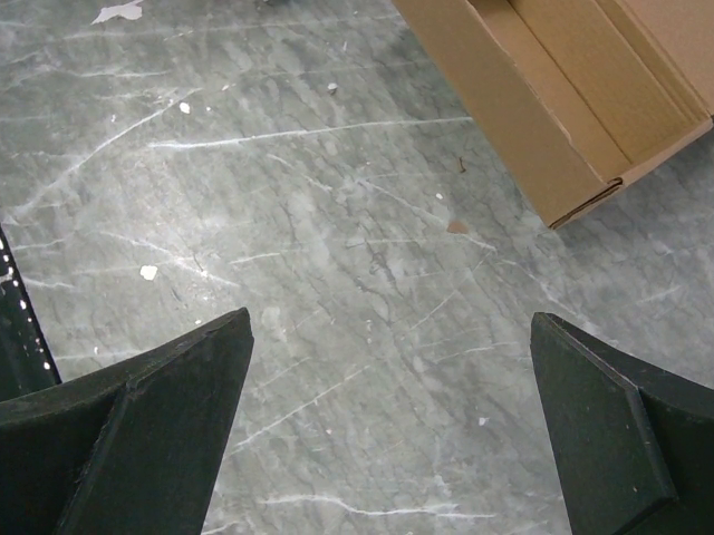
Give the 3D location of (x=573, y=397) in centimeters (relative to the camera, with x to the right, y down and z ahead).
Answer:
(5.0, 3.0, 10.6)

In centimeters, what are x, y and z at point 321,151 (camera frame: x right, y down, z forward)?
(-2.1, -7.3, 30.5)

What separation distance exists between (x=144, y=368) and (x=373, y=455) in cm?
20.0

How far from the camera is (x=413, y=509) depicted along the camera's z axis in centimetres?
26.9

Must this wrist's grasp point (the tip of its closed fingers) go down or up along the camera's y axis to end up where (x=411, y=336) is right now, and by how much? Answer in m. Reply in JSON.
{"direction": "down", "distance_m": 0.022}

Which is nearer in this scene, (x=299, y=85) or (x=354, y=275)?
(x=354, y=275)

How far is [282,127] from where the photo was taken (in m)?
0.31

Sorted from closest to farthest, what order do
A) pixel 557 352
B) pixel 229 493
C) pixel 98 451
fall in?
1. pixel 98 451
2. pixel 557 352
3. pixel 229 493

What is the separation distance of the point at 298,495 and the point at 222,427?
0.561ft

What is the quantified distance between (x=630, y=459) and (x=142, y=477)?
0.289 feet

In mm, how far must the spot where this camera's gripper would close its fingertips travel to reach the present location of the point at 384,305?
138

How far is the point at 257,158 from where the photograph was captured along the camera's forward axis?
1.015ft

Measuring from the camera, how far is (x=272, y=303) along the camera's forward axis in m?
0.29

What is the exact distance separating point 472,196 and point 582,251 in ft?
0.24

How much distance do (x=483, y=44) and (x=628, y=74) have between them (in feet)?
0.34

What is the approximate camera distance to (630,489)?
7.9 centimetres

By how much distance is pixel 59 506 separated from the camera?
0.241ft

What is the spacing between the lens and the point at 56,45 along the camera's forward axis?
1.110 feet

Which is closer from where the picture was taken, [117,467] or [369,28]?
[117,467]

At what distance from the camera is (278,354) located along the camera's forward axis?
0.29 metres

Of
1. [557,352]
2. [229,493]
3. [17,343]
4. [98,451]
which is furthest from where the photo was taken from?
[17,343]

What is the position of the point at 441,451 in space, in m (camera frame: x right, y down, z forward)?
(0.048, 0.105, 0.271)

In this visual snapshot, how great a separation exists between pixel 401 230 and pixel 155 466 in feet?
0.70

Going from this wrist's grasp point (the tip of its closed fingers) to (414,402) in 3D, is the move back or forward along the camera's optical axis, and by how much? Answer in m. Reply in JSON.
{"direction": "forward", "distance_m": 0.128}

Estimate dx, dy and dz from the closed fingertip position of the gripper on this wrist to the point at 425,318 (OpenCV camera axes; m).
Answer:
(0.030, 0.012, 0.134)

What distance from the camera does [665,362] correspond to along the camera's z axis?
10.30 inches

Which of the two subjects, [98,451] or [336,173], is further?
[336,173]
